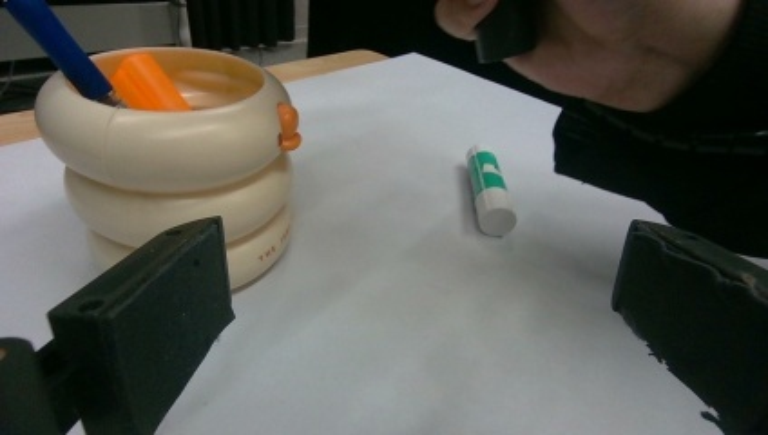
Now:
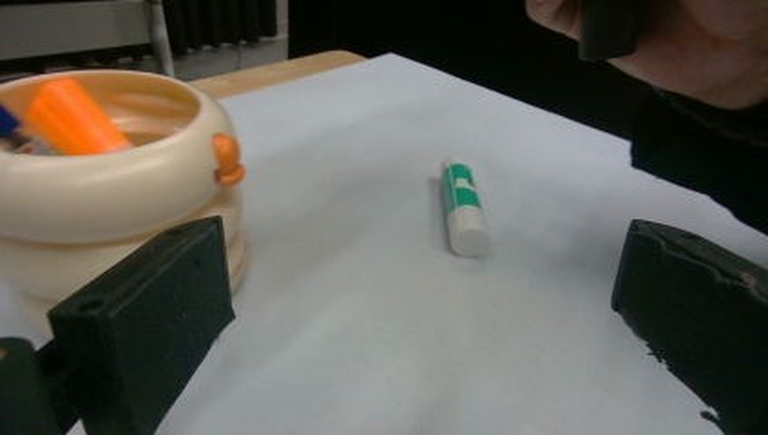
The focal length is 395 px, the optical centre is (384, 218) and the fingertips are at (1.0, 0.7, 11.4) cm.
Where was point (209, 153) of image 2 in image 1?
[273, 118]
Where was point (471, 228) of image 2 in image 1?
[499, 207]
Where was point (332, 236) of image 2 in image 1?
[367, 213]
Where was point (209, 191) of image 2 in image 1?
[272, 153]
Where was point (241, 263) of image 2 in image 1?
[286, 234]
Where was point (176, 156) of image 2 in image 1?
[242, 120]
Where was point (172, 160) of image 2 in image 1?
[239, 123]
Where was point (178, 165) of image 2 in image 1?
[244, 128]
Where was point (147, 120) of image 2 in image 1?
[208, 95]
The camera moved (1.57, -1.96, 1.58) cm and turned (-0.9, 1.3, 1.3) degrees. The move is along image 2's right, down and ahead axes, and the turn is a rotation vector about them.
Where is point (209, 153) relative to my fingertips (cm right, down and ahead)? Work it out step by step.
Match in image 1: (273, 118)
Lens distortion: small
Without the rotation = (273, 118) rotated by (0.9, -1.3, -1.3) degrees = (260, 113)
Shift in x = 260 - 209 = 51 px
Pixels from centre = 260 - 384 = -124 px
Depth = (focal length · move right - pixels from centre · move ahead) / shift = (395 · 1.57 - (-124) · 1.58) / 51 = (620.15 - (-195.92)) / 51 = 816.07 / 51 = 16.0 cm
Right of the camera = (x - centre x) · depth / focal length = (209 - 384) · 16.0 / 395 = -7.1 cm
Down from the camera = (y - centre y) · depth / focal length = (153 - 218) · 16.0 / 395 = -2.6 cm
From the fingertips = (right, down, depth) - fingertips = (-7.1, -2.6, 16.0) - (1.0, 0.7, 11.4) = (-8.1, -3.3, 4.6) cm
Between the fingers? no
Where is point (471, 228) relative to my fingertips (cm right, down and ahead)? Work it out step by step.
Match in image 1: (499, 207)
Lens distortion: small
Without the rotation = (499, 207) rotated by (0.9, -1.3, -1.3) degrees = (489, 198)
Shift in y = 198 - 228 = -30 px
Pixels from centre = 198 - 218 = -20 px
Depth = (focal length · move down - pixels from centre · move ahead) / shift = (395 · (-1.96) - (-20) · 1.58) / (-30) = (-774.2 - (-31.6)) / (-30) = -742.6 / (-30) = 24.8 cm
Right of the camera = (x - centre x) · depth / focal length = (471 - 384) · 24.8 / 395 = 5.5 cm
Down from the camera = (y - centre y) · depth / focal length = (228 - 218) · 24.8 / 395 = 0.6 cm
From the fingertips = (right, down, depth) - fingertips = (5.5, 0.6, 24.8) - (1.0, 0.7, 11.4) = (4.5, -0.1, 13.4) cm
Between the fingers? no
